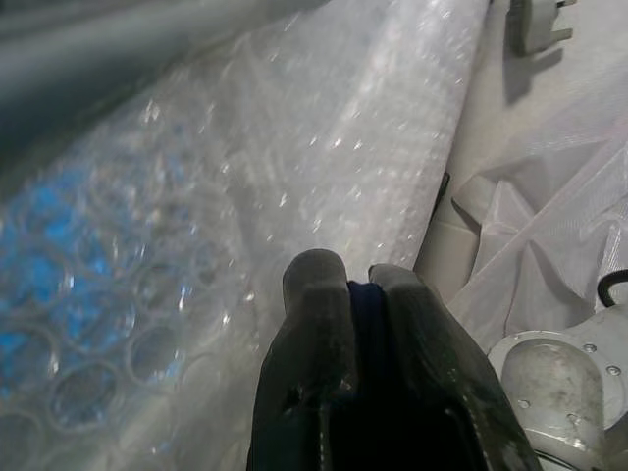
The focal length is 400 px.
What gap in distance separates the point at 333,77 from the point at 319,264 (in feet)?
0.206

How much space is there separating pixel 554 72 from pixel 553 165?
0.085m

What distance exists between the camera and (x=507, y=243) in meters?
0.415

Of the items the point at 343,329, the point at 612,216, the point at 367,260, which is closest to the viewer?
the point at 343,329

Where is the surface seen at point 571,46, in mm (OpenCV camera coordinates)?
(225, -165, 351)

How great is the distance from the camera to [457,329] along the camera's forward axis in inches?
2.68

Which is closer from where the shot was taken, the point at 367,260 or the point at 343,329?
the point at 343,329

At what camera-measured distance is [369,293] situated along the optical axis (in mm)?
78

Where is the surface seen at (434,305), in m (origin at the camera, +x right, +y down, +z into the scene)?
(0.021, 0.013, 0.070)

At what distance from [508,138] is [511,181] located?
43mm

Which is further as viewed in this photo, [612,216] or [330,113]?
[612,216]

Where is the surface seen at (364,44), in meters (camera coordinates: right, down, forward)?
(0.016, -0.064, 0.136)

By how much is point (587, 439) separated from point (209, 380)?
20.1cm

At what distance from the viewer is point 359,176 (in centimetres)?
14.1

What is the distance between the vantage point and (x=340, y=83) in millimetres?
126

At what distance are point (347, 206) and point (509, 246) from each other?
33.3 cm

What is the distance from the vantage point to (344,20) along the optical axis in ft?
0.407

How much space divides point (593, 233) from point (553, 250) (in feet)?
0.122

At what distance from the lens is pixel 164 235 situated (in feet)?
0.253

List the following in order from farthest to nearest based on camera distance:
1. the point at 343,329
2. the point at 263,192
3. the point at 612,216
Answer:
the point at 612,216, the point at 263,192, the point at 343,329

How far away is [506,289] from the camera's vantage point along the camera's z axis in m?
0.410

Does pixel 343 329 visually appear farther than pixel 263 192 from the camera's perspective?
No

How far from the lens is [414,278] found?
7.9 cm
